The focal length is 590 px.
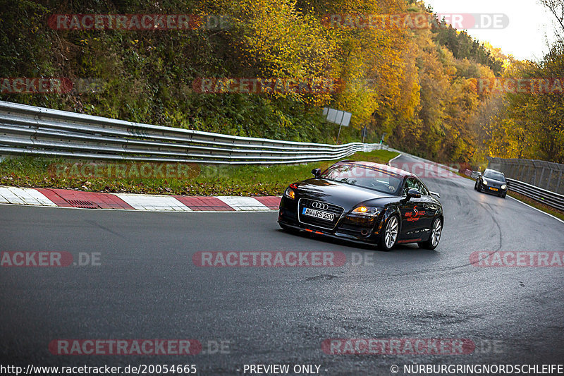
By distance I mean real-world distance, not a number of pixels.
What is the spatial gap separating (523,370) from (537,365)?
27 centimetres

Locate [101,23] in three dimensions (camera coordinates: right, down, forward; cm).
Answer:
(-578, -527, 1888)

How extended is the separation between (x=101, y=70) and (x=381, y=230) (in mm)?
11482

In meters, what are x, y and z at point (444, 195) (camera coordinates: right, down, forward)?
(7.82, 0.34, 28.31)

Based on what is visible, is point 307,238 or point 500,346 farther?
point 307,238

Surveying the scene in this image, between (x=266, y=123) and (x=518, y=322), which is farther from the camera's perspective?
(x=266, y=123)

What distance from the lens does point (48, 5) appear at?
16.5 m

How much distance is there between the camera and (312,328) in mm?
4953

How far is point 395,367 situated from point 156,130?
1159 centimetres

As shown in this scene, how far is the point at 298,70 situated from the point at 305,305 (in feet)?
72.4

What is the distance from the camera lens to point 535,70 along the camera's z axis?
1836 inches

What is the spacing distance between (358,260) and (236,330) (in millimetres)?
4472

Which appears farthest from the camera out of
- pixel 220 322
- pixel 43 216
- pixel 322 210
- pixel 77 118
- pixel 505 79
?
pixel 505 79

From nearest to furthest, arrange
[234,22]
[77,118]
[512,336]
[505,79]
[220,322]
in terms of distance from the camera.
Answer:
[220,322] → [512,336] → [77,118] → [234,22] → [505,79]

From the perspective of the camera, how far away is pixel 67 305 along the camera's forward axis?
4.56 m

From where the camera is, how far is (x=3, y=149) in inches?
428

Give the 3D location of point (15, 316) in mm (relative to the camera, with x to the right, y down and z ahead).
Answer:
(-1878, 905, 4152)

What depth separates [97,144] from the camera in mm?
12977

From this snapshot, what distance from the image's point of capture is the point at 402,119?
78.6 metres

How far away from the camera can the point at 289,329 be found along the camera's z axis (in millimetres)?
4805

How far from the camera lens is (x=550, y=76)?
45000mm

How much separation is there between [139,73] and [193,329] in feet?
55.3

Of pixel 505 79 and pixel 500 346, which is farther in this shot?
pixel 505 79
